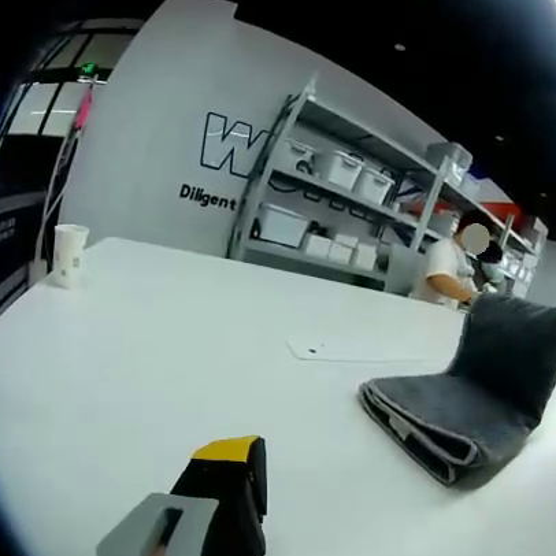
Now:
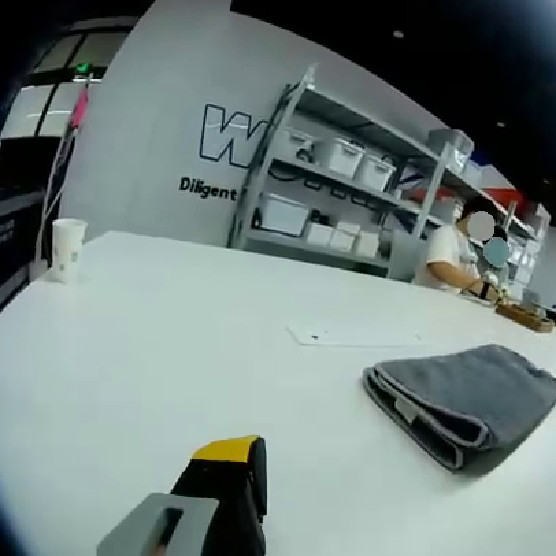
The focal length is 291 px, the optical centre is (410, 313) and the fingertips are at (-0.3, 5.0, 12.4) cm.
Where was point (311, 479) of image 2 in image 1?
[308, 489]
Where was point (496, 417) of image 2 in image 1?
[486, 435]
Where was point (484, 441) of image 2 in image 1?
[473, 460]
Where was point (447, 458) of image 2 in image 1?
[440, 473]
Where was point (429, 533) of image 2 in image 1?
[423, 544]
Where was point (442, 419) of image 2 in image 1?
[434, 437]
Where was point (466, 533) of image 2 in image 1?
[459, 544]
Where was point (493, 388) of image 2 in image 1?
[485, 406]
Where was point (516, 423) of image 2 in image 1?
[506, 442]
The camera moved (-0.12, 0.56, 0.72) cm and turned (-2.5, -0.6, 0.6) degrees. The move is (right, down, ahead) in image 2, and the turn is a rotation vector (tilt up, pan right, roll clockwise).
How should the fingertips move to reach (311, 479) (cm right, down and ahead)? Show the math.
Match in image 1: (308, 489)
Lens distortion: too large to triangulate
Estimated depth ≈ 16.4 cm
Right of the camera ≈ -6.7 cm
Down from the camera ≈ 11.2 cm
Offset = (right, down, depth) - fingertips = (-6.7, 11.2, 16.4) - (-0.3, 5.0, 12.4) = (-6.4, 6.2, 4.0) cm
Is that point where the fingertips would close? no
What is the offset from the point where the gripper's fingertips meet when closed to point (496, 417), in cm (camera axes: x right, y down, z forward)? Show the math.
Match in image 1: (486, 435)
Lens distortion: too large to triangulate
Estimated depth ≈ 27.9 cm
Right of the camera ≈ 8.9 cm
Down from the camera ≈ 10.7 cm
Offset = (right, down, depth) - fingertips = (8.9, 10.7, 27.9) - (-0.3, 5.0, 12.4) = (9.2, 5.7, 15.5) cm
Is that point where the fingertips would close? no
